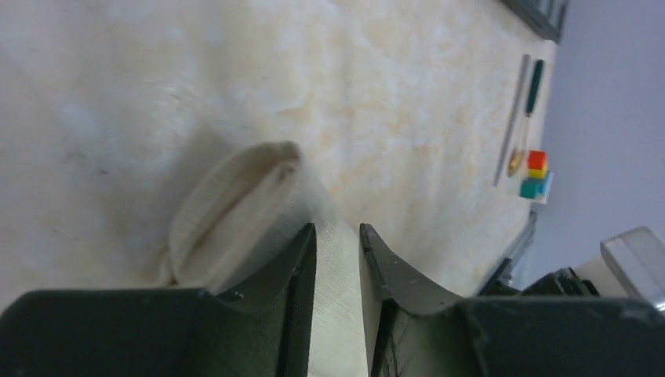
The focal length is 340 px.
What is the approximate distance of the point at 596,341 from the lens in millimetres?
30

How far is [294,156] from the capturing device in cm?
16.0

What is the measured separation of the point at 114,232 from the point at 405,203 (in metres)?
0.215

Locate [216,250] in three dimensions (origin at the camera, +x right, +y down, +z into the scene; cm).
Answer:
(-5.2, 2.7, 14.5)

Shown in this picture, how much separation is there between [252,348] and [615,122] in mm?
803

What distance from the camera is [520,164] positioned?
1.863ft

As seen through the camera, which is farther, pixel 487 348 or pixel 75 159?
pixel 75 159

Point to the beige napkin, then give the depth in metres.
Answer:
[235,208], 0.153 metres

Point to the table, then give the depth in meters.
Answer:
[118,95], 0.115 meters

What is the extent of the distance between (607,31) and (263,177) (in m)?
0.736

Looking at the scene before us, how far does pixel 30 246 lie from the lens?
0.345ft

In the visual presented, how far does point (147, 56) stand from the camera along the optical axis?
0.391 feet

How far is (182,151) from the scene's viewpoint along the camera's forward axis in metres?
0.136

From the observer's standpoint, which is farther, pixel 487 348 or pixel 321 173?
pixel 321 173

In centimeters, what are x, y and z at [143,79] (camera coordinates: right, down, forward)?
(-7.0, -3.9, 12.0)

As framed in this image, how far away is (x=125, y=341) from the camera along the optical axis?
0.099 ft

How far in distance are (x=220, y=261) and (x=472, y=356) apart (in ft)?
0.388

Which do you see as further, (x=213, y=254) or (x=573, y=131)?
(x=573, y=131)

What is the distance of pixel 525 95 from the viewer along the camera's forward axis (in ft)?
1.689
